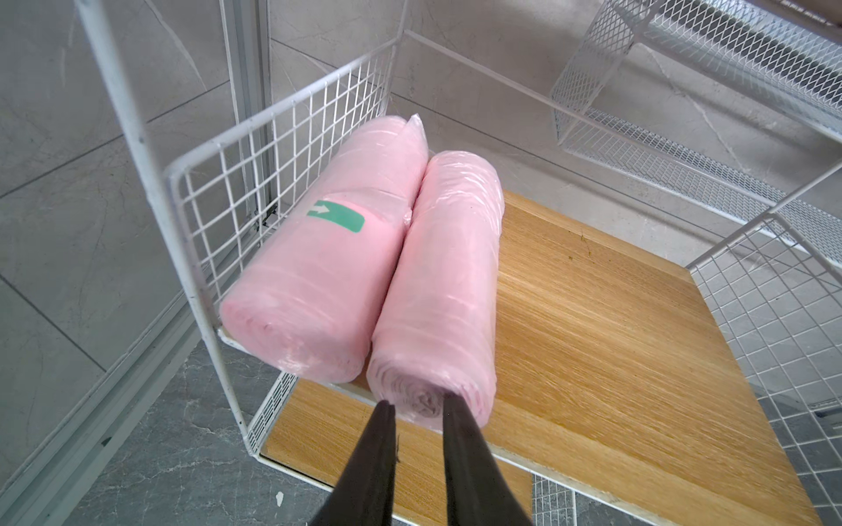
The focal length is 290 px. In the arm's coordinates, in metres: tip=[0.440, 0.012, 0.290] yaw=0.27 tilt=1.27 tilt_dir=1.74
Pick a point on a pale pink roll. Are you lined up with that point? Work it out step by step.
Pale pink roll: pixel (434, 331)
Going straight down, the gripper lands at: (420, 418)
Gap right in the image ≈ -0.003 m
Gap up in the image ≈ 0.015 m
Image right, in the arm's axes = (cos(yaw), sin(yaw)) = (cos(0.27), sin(0.27)) = (0.964, 0.267)
Image up, in the arm's axes = (-sin(yaw), cos(yaw)) = (-0.267, 0.964)
Move = gap right · image right + gap up · image up = -0.003 · (0.964, 0.267) + 0.015 · (-0.267, 0.964) = (-0.007, 0.014) m
Target = tip + move = (0.440, 0.012) + (-0.007, 0.014) = (0.433, 0.026) m
Length of the move = √((-0.007)² + 0.014²) = 0.016 m
Lined up (within 0.02 m)? 0.016 < 0.02, so yes
